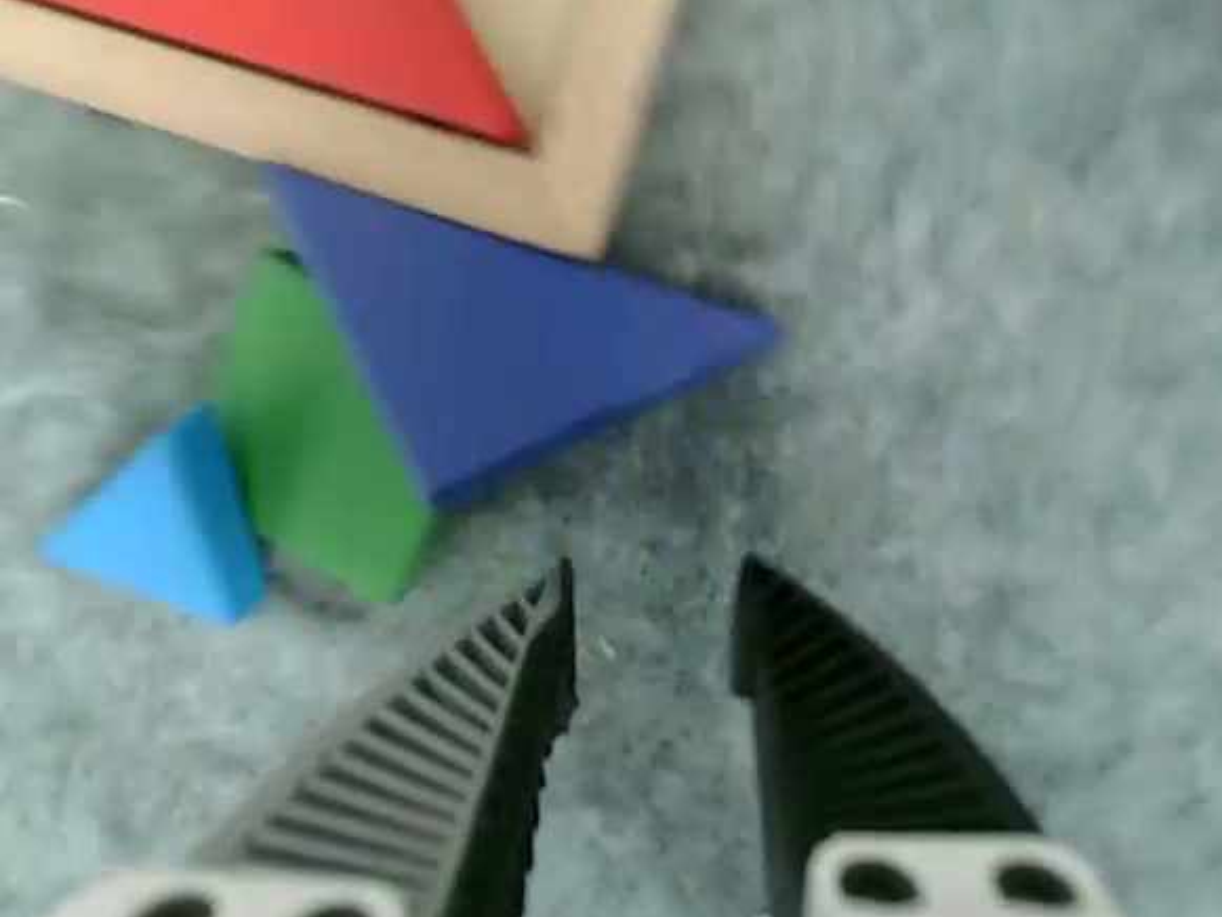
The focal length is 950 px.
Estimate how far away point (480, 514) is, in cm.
12.4
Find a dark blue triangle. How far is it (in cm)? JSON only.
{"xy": [505, 350], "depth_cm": 10.3}
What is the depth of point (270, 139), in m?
0.11
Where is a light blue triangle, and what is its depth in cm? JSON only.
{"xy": [169, 526], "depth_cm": 11.3}
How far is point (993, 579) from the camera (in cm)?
12.2
